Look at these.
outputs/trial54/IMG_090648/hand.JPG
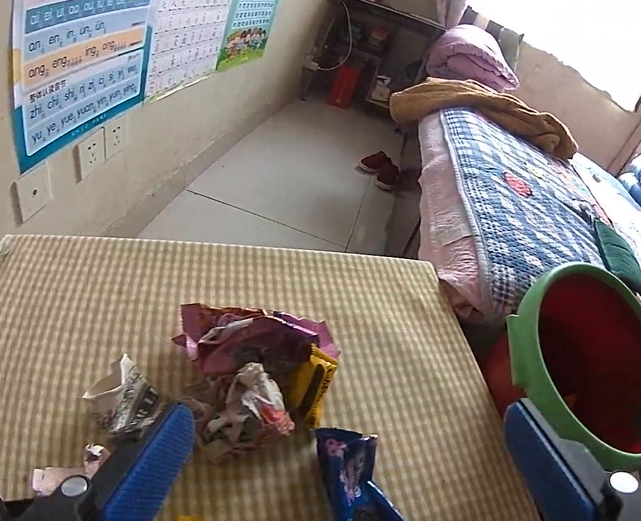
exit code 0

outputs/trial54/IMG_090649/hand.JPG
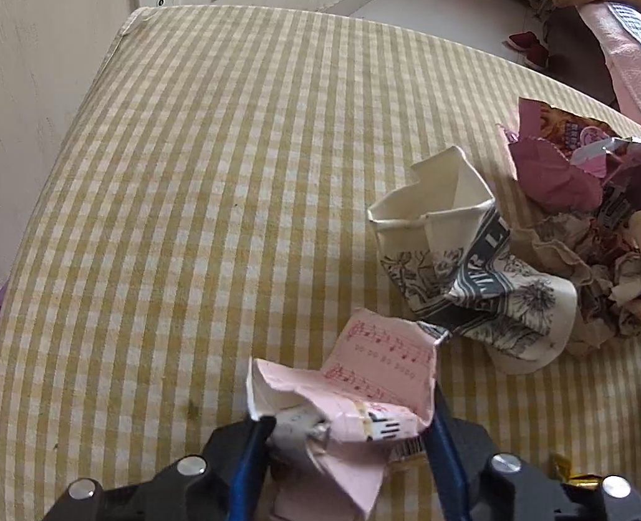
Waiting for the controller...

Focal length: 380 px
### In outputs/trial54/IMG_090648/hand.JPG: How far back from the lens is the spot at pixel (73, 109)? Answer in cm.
The estimated depth of the spot at pixel (73, 109) from the camera is 60.2 cm.

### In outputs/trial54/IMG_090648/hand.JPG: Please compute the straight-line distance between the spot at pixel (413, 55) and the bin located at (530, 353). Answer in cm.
The real-world distance between the spot at pixel (413, 55) and the bin located at (530, 353) is approximately 248.6 cm.

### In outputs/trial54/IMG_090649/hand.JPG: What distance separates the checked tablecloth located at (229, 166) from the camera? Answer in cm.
The checked tablecloth located at (229, 166) lies at roughly 16.8 cm from the camera.

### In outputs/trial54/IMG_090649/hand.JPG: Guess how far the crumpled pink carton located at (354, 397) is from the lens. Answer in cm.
The crumpled pink carton located at (354, 397) appears at a camera distance of 10.4 cm.

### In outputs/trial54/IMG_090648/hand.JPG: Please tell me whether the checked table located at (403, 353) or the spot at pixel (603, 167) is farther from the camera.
When the checked table located at (403, 353) and the spot at pixel (603, 167) are compared by camera distance, the farther is the spot at pixel (603, 167).

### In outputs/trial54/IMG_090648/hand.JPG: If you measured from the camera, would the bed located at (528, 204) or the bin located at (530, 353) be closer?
The bed located at (528, 204) and the bin located at (530, 353) differ in depth, and the closer of them is the bin.

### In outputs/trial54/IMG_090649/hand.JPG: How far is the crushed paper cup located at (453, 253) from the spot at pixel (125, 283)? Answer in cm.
The 3D distance between the crushed paper cup located at (453, 253) and the spot at pixel (125, 283) comes to 12.1 cm.

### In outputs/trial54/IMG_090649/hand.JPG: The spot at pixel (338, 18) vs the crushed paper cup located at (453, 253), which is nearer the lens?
Comparing the spot at pixel (338, 18) and the crushed paper cup located at (453, 253), the smaller distance from the camera belongs to the crushed paper cup located at (453, 253).

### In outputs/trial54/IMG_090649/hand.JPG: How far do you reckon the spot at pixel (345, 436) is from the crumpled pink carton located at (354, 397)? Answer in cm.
The distance separating the spot at pixel (345, 436) and the crumpled pink carton located at (354, 397) is roughly 1.7 cm.

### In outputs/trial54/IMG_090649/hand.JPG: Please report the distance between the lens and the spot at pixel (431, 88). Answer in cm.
The picture puts the spot at pixel (431, 88) at a depth of 22.4 cm.

